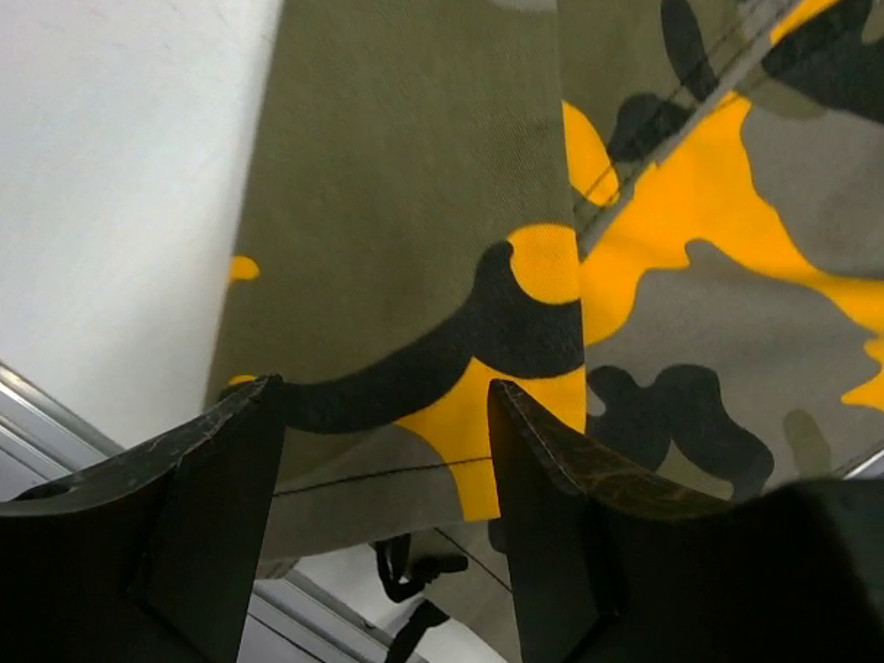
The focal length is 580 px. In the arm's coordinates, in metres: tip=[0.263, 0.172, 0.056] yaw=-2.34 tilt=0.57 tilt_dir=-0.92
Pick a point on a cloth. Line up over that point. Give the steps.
Cloth: at (593, 190)
Spot straight below the gripper: (379, 356)
Offset right in the image ≈ 0.064 m
Offset up in the image ≈ 0.048 m
Image right, in the arm's axes = (cos(yaw), sin(yaw)) = (cos(-2.34), sin(-2.34)) = (-0.696, -0.718)
Image up, in the arm's axes = (-sin(yaw), cos(yaw)) = (0.718, -0.696)
Move = offset right × image right + offset up × image up = 0.064 × (-0.696, -0.718) + 0.048 × (0.718, -0.696) = (-0.010, -0.079) m
Goal = tip + move = (0.263, 0.172) + (-0.010, -0.079) = (0.253, 0.093) m
Length of the move = √((-0.010)² + (-0.079)²) = 0.080 m
Already lined up (within 0.02 m)? 0.080 ≥ 0.02, so no
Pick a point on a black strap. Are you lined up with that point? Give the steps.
Black strap: at (427, 615)
Spot straight below the gripper: (379, 356)
Offset right in the image ≈ 0.017 m
Offset up in the image ≈ -0.114 m
Image right, in the arm's axes = (cos(yaw), sin(yaw)) = (cos(-2.34), sin(-2.34)) = (-0.696, -0.718)
Image up, in the arm's axes = (-sin(yaw), cos(yaw)) = (0.718, -0.696)
Move = offset right × image right + offset up × image up = 0.017 × (-0.696, -0.718) + (-0.114) × (0.718, -0.696) = (-0.094, 0.067) m
Goal = tip + move = (0.263, 0.172) + (-0.094, 0.067) = (0.169, 0.239) m
Length of the move = √((-0.094)² + 0.067²) = 0.115 m
Lined up (within 0.02 m)? 0.115 ≥ 0.02, so no
